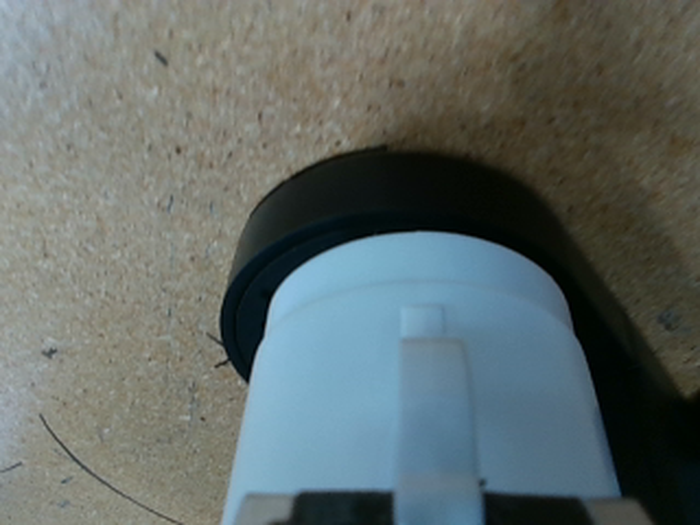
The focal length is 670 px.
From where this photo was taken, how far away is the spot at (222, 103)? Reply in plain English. The spot at (222, 103) has a depth from the camera of 19.2 cm.
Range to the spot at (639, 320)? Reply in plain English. The range from the camera to the spot at (639, 320) is 24.9 cm.
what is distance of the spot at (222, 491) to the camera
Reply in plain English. The depth of the spot at (222, 491) is 36.0 cm.
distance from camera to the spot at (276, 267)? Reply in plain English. From the lens, the spot at (276, 267) is about 19.5 cm away.
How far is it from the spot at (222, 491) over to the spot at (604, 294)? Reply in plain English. The spot at (604, 294) lies at a distance from the spot at (222, 491) of about 23.6 cm.
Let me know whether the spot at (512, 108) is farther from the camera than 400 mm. no
